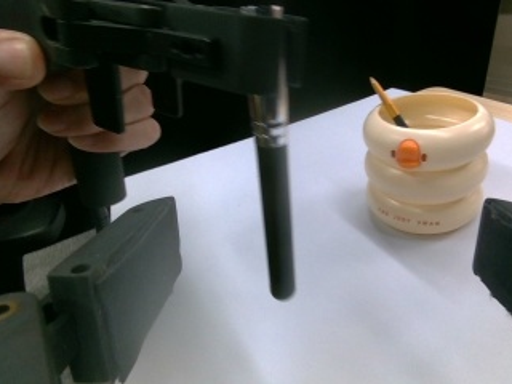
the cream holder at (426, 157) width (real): 97 mm.
